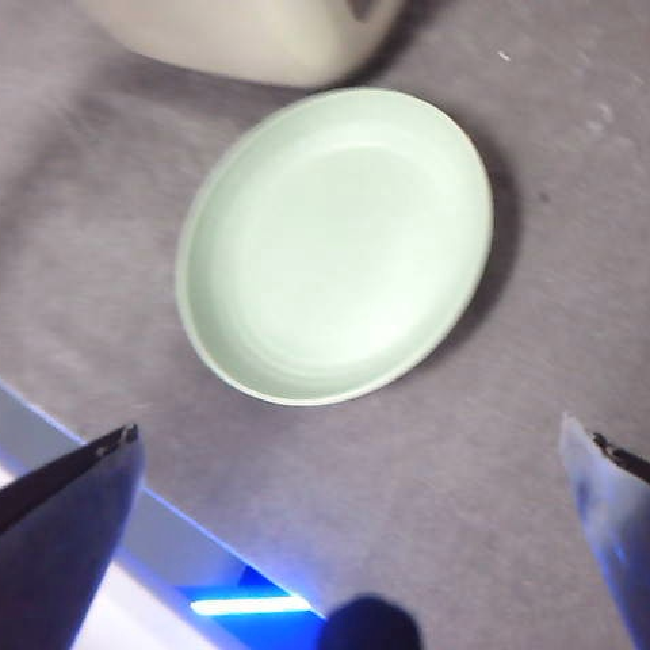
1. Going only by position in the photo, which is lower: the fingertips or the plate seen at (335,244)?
In the photo, the fingertips appear lower than the plate seen at (335,244).
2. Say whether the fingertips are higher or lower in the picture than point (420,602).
The fingertips are higher in the picture.
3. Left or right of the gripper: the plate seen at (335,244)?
Confirmed: left.
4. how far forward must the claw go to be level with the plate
Estimated 25.6 centimeters.
